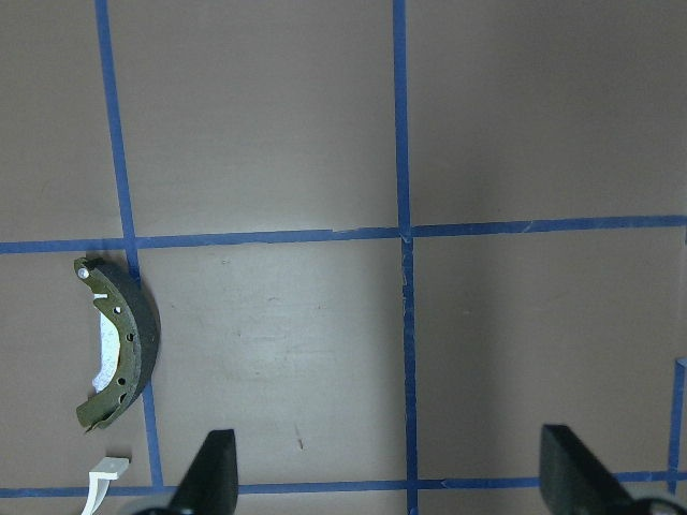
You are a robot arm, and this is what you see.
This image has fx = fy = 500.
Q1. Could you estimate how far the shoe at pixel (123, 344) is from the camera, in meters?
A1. Estimated at 0.427 m.

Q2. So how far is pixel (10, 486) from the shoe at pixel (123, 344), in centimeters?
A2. They're about 20.1 cm apart.

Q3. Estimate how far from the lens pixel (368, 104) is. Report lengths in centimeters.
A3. Looks like 40.7 cm.

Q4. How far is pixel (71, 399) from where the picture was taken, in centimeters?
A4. 45.7 cm from the camera.

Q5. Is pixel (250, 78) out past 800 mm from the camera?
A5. no

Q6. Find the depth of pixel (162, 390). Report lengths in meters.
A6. Its depth is about 0.454 m.

